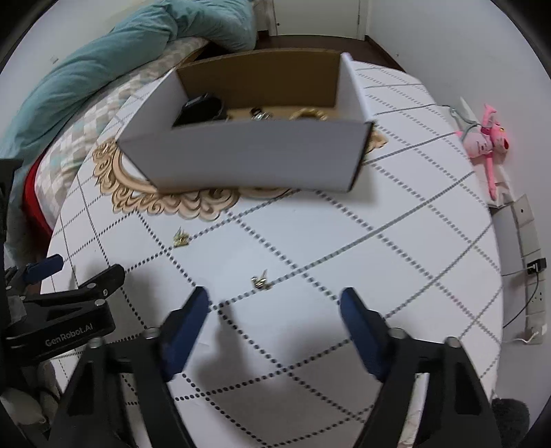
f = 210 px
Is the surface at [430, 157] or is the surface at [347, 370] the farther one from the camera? surface at [430, 157]
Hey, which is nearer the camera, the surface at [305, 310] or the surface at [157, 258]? surface at [305, 310]
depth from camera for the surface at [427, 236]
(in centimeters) 14.0
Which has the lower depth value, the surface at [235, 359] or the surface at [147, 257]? surface at [235, 359]
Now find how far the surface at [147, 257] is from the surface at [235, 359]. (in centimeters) 10.9
